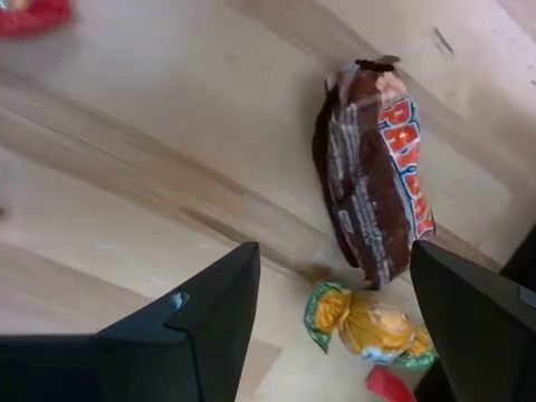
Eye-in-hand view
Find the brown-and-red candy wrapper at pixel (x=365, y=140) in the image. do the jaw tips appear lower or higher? Lower.
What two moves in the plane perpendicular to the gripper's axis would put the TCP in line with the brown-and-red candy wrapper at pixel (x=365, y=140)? Right 0.009 m, up 0.029 m.
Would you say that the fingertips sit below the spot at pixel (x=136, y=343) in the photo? No.
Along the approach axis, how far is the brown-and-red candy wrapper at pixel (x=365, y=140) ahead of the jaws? ~0.035 m.
